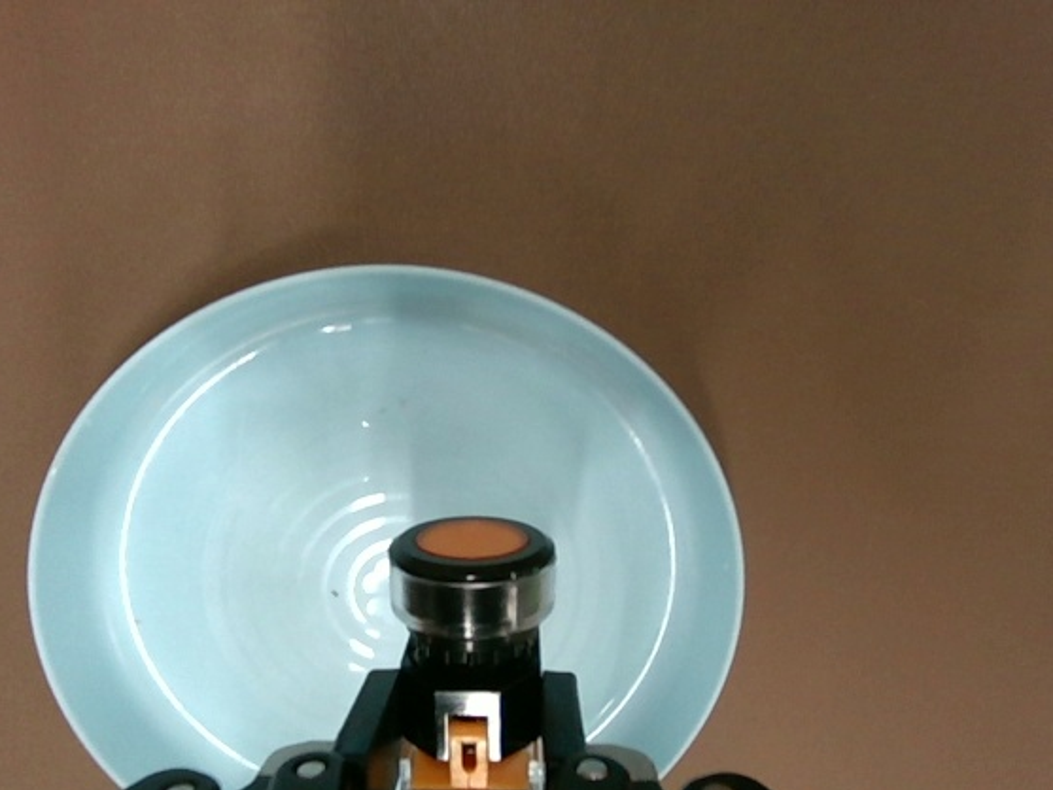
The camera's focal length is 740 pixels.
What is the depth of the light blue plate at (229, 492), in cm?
18.8
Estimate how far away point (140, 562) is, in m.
0.20
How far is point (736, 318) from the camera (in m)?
0.20
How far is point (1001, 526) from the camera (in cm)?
22.5
